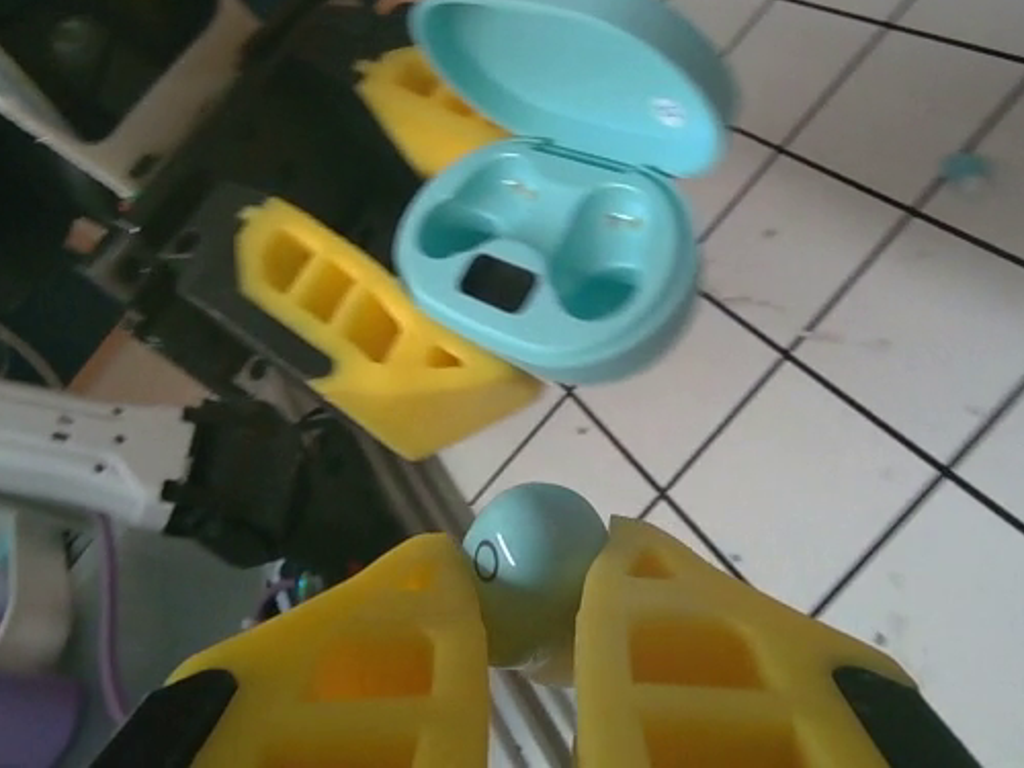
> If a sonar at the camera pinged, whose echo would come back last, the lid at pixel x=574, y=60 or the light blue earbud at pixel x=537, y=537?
the lid
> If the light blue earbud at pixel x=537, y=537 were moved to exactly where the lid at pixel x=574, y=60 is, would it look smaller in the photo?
yes
